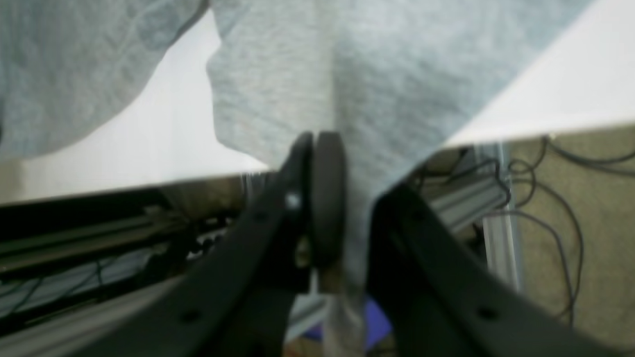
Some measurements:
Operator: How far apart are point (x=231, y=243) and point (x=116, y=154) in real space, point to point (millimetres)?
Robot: ~276 millimetres
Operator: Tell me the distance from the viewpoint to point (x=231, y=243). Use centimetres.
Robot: ~7.7 centimetres
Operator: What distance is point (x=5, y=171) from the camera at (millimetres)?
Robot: ~507 millimetres
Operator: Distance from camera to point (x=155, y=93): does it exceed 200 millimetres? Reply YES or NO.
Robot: YES
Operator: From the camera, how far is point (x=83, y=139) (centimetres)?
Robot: ~35.0 centimetres
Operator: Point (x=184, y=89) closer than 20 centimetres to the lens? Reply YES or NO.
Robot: NO
